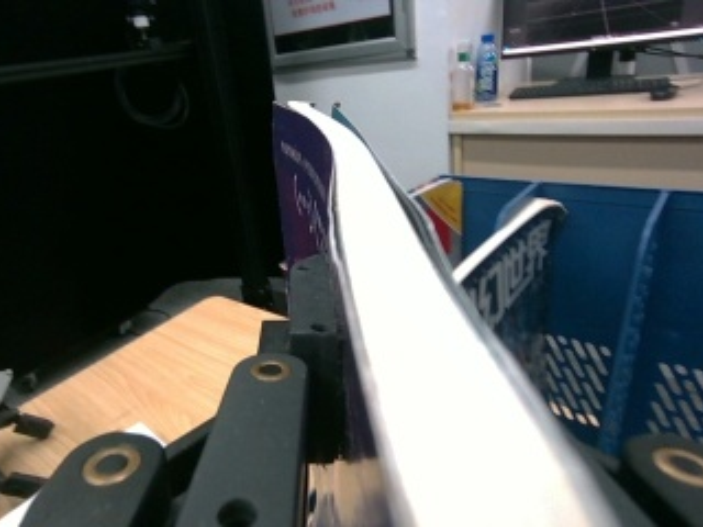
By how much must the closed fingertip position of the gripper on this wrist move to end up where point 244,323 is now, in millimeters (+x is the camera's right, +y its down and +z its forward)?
(-171, 91, 648)

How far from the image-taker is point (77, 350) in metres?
1.592

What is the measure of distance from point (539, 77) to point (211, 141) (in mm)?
1290

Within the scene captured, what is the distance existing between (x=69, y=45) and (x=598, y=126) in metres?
1.519

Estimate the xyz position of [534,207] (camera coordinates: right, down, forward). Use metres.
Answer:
(0.134, -0.041, 0.365)

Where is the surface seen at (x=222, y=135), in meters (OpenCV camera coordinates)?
(-0.462, -0.461, 1.672)

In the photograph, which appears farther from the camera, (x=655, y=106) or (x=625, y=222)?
(x=655, y=106)

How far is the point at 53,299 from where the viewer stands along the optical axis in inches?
58.03

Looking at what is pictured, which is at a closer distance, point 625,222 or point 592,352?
point 625,222

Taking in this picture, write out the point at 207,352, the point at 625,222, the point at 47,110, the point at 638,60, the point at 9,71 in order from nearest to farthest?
1. the point at 625,222
2. the point at 207,352
3. the point at 9,71
4. the point at 47,110
5. the point at 638,60

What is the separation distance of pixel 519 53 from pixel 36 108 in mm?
1599

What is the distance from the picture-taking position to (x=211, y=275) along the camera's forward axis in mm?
2029

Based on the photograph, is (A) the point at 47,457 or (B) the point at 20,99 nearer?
(A) the point at 47,457

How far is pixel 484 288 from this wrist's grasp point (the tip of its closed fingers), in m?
0.207

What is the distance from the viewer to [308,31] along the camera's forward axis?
169.9cm

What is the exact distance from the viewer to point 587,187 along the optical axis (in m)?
0.367

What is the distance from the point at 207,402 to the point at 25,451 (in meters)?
0.222

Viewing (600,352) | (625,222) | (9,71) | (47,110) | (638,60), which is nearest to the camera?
(625,222)

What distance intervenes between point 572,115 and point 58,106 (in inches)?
58.63

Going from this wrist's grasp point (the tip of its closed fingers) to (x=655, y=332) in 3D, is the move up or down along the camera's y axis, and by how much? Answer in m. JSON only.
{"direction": "down", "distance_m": 0.045}

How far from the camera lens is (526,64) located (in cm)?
188.4

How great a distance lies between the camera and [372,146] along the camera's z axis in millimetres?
1739

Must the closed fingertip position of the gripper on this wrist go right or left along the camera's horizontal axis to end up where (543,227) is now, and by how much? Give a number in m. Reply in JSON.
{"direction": "right", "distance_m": 0.145}

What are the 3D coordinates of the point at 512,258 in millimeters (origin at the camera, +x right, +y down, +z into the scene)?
(108, -4, 335)

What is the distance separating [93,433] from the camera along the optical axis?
1.822 ft

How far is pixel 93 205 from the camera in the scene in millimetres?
1524

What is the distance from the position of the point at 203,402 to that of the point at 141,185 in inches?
51.18
